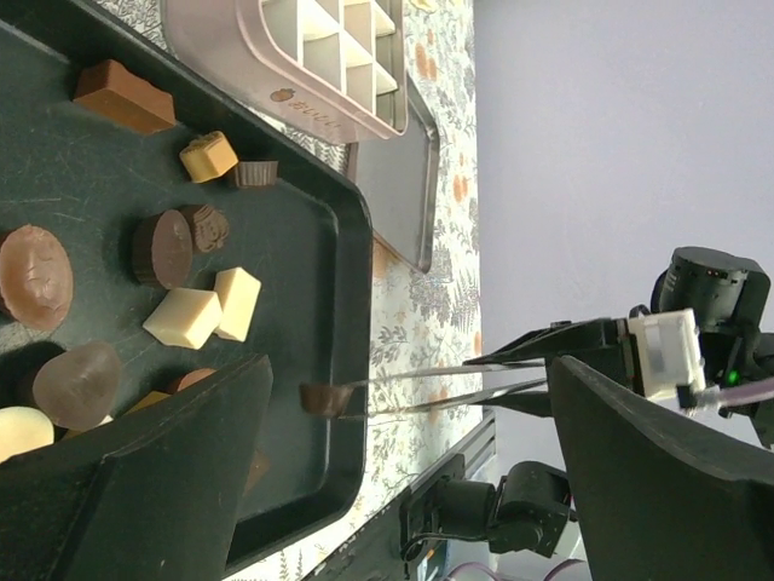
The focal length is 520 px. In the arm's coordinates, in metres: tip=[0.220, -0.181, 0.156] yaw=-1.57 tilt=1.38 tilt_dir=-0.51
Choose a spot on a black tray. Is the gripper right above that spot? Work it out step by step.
Black tray: at (61, 172)
Going straight down, the gripper lands at: (88, 363)
Error right in the image ≈ -0.010 m
Error up in the image ≈ 0.075 m
Image right, in the arm's axes = (cos(yaw), sin(yaw)) = (cos(-1.57), sin(-1.57)) = (0.001, -1.000)
Image up, in the arm's axes = (-sin(yaw), cos(yaw)) = (1.000, 0.001)
Move = error right × image right + error up × image up = -0.010 × (0.001, -1.000) + 0.075 × (1.000, 0.001) = (0.075, 0.010) m
Goal = tip + move = (0.220, -0.181) + (0.075, 0.010) = (0.295, -0.171) m
Length of the move = √(0.075² + 0.010²) = 0.076 m
Lined up (within 0.02 m)? 0.076 ≥ 0.02, so no
